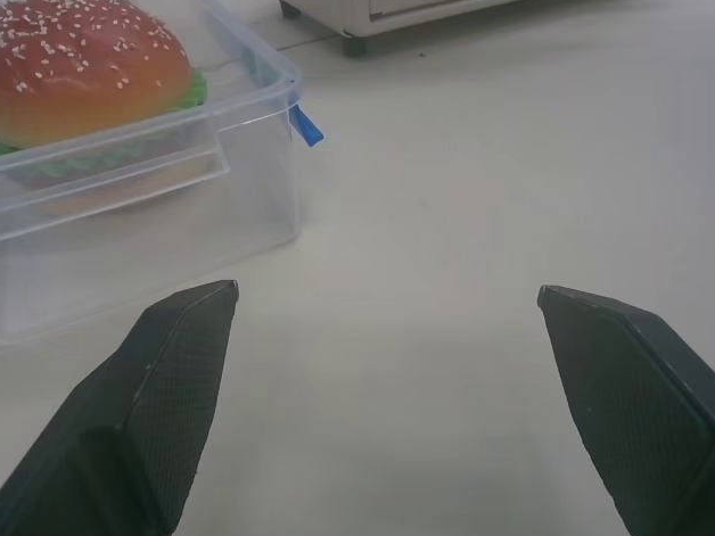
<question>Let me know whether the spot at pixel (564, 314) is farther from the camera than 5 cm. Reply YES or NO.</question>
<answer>YES.</answer>
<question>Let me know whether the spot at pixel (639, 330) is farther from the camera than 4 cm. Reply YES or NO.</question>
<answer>YES.</answer>
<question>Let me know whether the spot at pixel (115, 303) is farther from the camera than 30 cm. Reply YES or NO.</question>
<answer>NO.</answer>
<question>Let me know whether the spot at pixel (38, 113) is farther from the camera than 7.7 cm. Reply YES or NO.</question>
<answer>YES.</answer>
